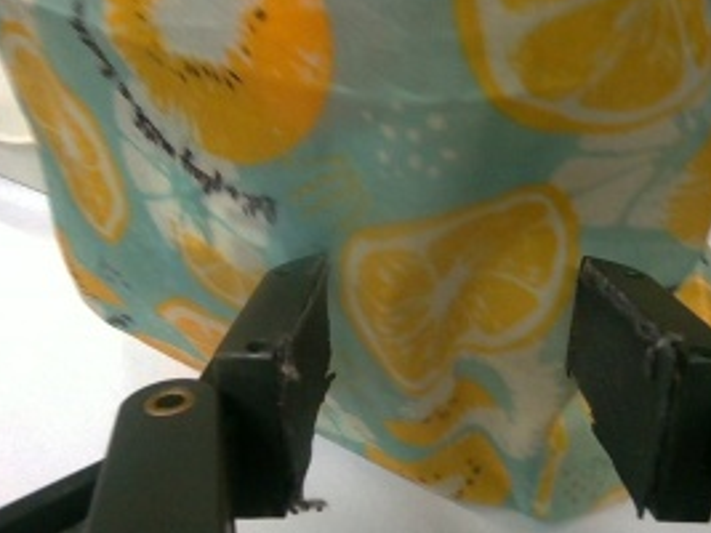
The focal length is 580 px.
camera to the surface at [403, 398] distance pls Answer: 14.0 centimetres.
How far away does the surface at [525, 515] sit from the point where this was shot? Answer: 17.6 centimetres.
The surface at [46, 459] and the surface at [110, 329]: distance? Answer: 5.4 centimetres.
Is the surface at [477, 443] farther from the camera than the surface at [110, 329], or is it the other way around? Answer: The surface at [110, 329].
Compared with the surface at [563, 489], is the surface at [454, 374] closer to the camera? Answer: Yes.
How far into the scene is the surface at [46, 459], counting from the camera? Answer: 20.2 centimetres.
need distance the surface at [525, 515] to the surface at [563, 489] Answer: 1.6 centimetres.
